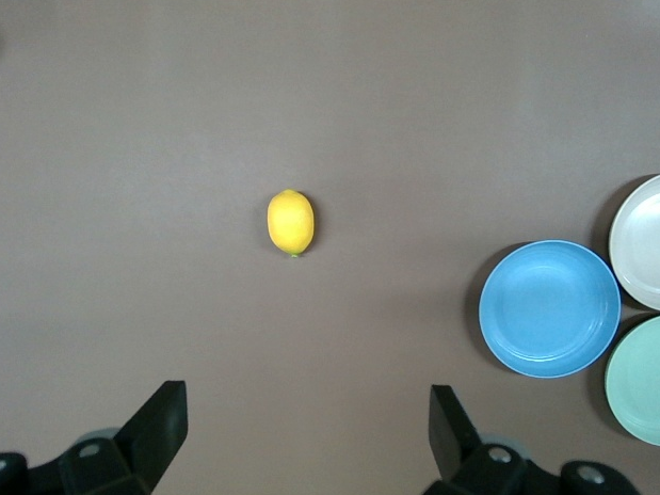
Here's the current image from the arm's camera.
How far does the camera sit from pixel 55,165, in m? I'd say 0.606m.
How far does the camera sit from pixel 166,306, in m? I'd say 0.616m.
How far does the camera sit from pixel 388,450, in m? I'd say 0.618m.
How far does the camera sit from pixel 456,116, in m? I'd say 0.578m.
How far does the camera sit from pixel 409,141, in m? I'd say 0.583m.
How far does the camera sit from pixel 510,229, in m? I'd say 0.586m.
